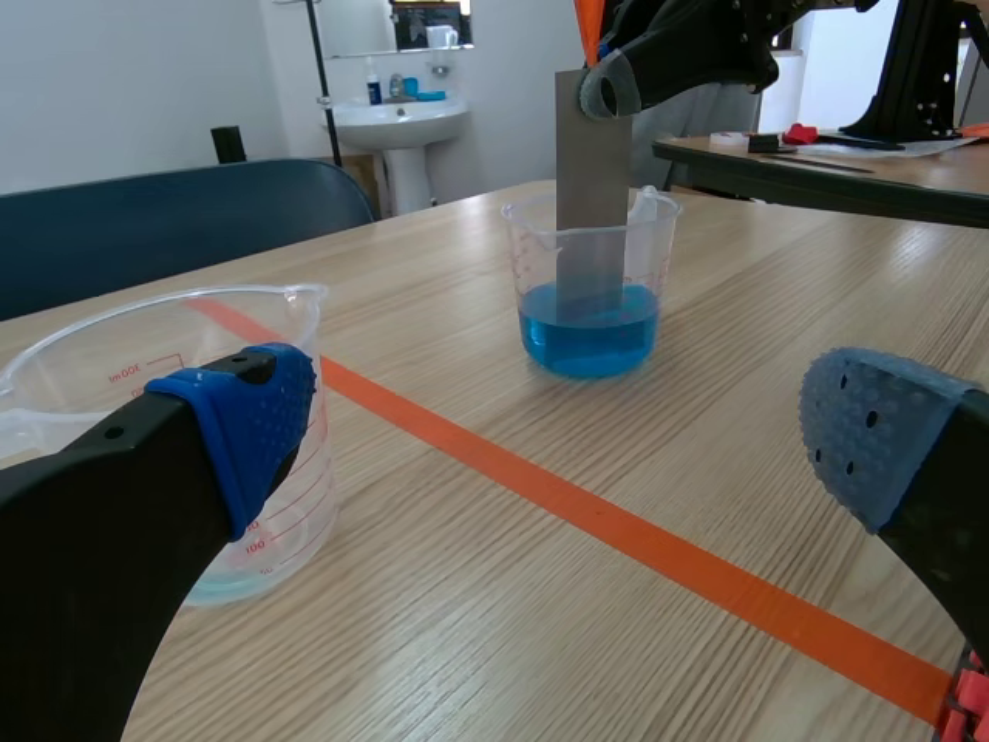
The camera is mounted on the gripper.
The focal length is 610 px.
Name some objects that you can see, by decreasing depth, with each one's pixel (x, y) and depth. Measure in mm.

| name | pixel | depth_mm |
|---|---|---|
| soap bottle | [373, 81] | 2090 |
| white pedestal sink | [402, 132] | 1986 |
| red plastic object | [799, 135] | 1134 |
| dark blue chair | [59, 246] | 543 |
| clear plastic measuring cup | [589, 300] | 311 |
| clear plastic measuring cup | [56, 390] | 193 |
| orange tape strip | [912, 684] | 169 |

